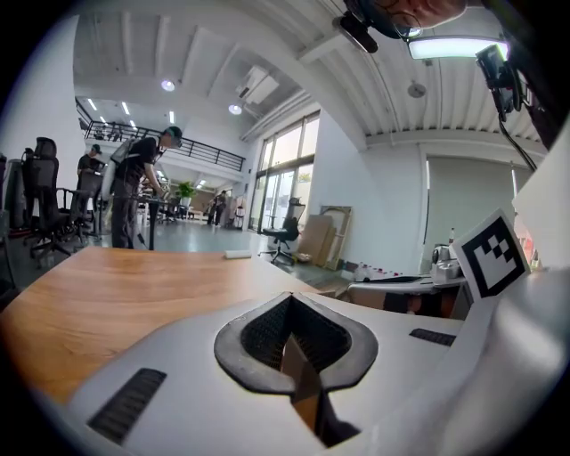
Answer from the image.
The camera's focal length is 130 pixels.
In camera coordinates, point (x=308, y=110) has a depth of 3.54 m.
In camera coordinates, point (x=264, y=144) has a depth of 5.33 m.
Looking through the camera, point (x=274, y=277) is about 0.60 m away.
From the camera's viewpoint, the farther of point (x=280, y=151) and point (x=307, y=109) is point (x=280, y=151).
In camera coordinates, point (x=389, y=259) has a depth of 1.80 m.
